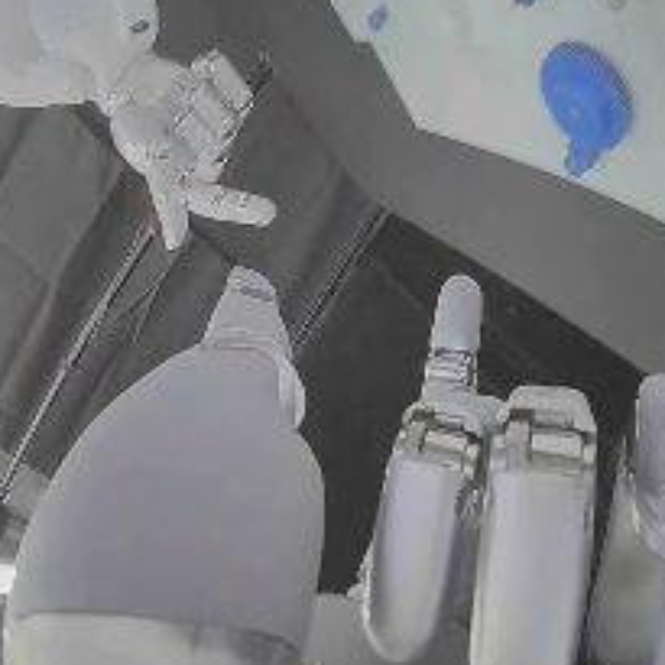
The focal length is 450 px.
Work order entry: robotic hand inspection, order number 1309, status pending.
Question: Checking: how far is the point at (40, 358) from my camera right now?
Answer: It's roughly 1093 millimeters from the lens.

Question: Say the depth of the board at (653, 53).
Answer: Roughly 160 millimeters.

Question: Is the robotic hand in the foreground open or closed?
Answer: The robotic hand in the foreground is open, with a clear gap between its thumb and fingers.

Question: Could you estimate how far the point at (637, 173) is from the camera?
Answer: 223 millimeters.

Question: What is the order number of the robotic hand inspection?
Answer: The order number of the robotic hand inspection is 1309.

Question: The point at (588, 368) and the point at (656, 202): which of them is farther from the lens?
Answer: The point at (588, 368) is deeper.

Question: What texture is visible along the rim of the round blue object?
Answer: Fine ridges or teeth

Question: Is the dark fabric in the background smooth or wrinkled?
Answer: The dark fabric is wrinkled, with visible creases and folds.

